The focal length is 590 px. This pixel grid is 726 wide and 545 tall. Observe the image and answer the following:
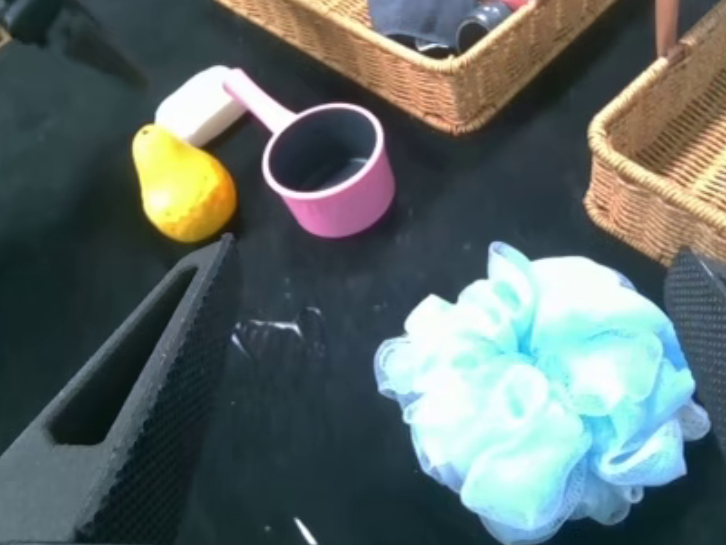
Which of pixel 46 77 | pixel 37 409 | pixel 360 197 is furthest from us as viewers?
pixel 46 77

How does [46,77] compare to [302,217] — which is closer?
[302,217]

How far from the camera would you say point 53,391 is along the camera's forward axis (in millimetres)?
442

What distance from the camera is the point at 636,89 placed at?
13.78 inches

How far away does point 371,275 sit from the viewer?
0.42 meters

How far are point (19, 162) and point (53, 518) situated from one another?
2.051ft

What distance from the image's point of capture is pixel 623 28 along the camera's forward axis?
18.61 inches

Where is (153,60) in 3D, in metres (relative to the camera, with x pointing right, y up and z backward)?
(-0.216, 0.219, -0.635)

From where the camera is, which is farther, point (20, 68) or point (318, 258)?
point (20, 68)

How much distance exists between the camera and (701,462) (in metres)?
0.29

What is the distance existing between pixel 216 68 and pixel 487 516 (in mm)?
455

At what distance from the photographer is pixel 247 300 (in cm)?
43.5

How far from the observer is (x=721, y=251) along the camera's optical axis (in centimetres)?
30.8

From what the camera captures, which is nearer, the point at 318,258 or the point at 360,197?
the point at 360,197

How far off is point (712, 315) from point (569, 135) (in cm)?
35.8

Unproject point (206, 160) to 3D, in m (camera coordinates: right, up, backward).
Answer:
(-0.117, 0.083, -0.456)

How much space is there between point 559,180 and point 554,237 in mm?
49

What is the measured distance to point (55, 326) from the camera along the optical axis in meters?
0.47

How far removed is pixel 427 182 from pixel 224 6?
0.36m

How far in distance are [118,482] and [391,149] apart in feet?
1.38

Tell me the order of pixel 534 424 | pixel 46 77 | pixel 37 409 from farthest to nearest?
pixel 46 77 → pixel 37 409 → pixel 534 424

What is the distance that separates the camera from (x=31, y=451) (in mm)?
80

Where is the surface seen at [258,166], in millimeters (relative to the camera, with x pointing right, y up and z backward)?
(-87, 89, -509)
